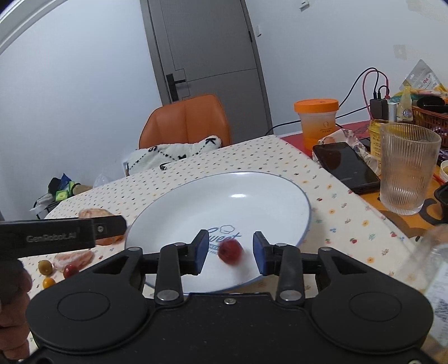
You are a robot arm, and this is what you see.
Is the blurred red fruit at pixel (230, 251) nearer to the camera than the point at (100, 149), or the other way round?
=> blurred red fruit at pixel (230, 251)
Guess how far the plate at pixel (266, 193) is from the lens. [cm] Number only.
=> 26.7
If I drew a straight line from the plate at pixel (266, 193) to the blurred red fruit at pixel (230, 251), how long would it be, in cm? Number only.
=> 10.8
What distance is the point at (63, 86) from the camera at, in cm? Number only.
=> 125.1
Work out whether the point at (309, 268) or the point at (390, 172) is the more distant one.
=> point at (390, 172)
What distance separates the point at (111, 225) from the camera, in cm? Number only.
=> 14.5
distance from camera to the point at (69, 95), in cm? Number only.
=> 130.1
What depth does the camera see the point at (105, 155) at, in cm? Number only.
=> 160.4
